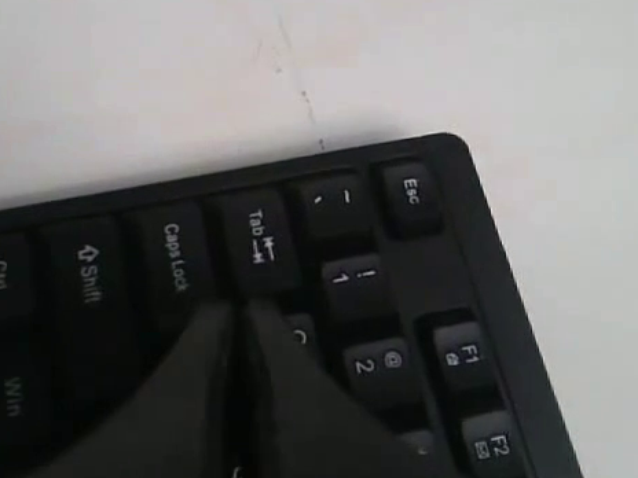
1. Tell me the distance from the viewpoint to the keyboard at pixel <26, 317>.
approx. 14.3 cm
2. Tell me whether the keyboard at pixel <26, 317> is left or right of the end effector.
left
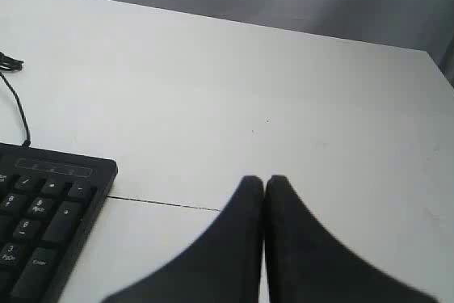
3. Tell me the distance from the viewpoint to the keyboard at pixel <52, 191>.
approx. 29.3 cm
4. Tell me whether the keyboard at pixel <52, 191> is left or right of the end effector.
left
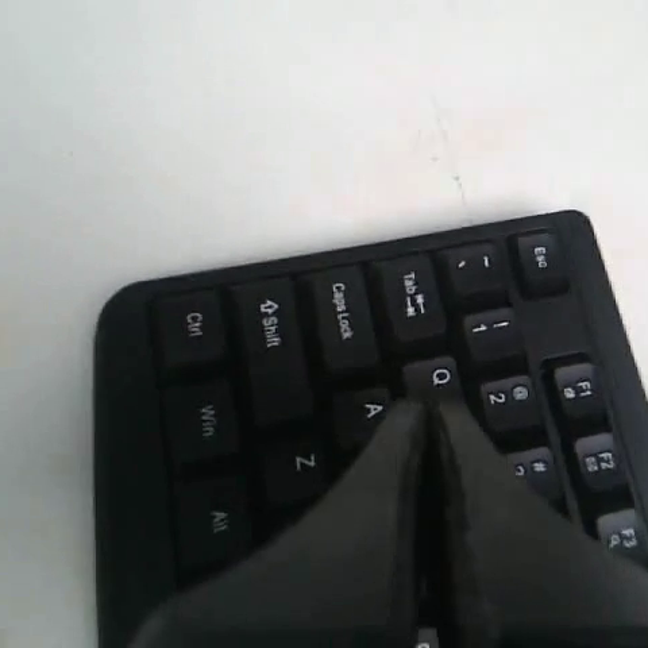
5. Tell me the distance from the viewpoint to the keyboard at pixel <249, 378>.
approx. 16.9 cm
6. Tell me whether the keyboard at pixel <249, 378> is left or right of the end effector.
left
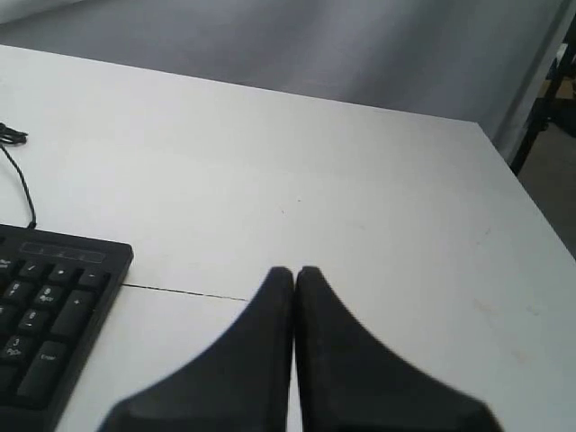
7. Tell me the distance from the viewpoint to the keyboard at pixel <60, 279>.
approx. 29.4 cm
8. Tell me whether the keyboard at pixel <60, 279> is left or right of the end effector.
left
